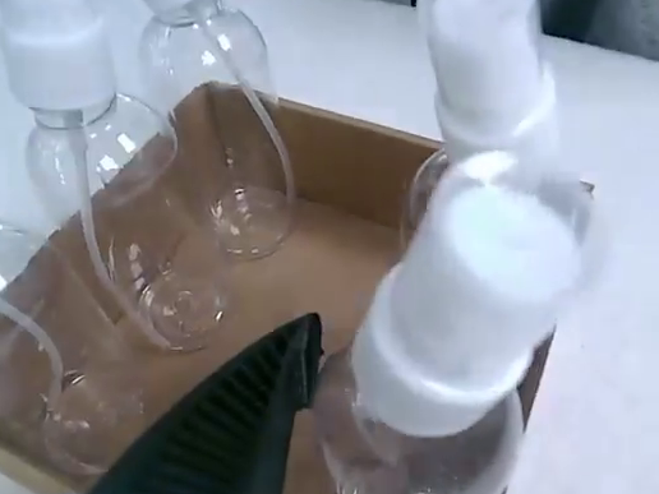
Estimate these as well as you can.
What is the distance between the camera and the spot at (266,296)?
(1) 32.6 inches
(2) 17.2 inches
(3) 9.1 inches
3
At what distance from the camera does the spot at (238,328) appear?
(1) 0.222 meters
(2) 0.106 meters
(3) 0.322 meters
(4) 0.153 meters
1
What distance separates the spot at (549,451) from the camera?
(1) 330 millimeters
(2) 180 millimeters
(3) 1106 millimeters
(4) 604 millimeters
2
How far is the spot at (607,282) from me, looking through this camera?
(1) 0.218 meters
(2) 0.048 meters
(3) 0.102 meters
1
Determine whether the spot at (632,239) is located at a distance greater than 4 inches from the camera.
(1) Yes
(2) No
1
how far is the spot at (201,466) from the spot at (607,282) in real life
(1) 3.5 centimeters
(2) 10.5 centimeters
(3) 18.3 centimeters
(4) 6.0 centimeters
3
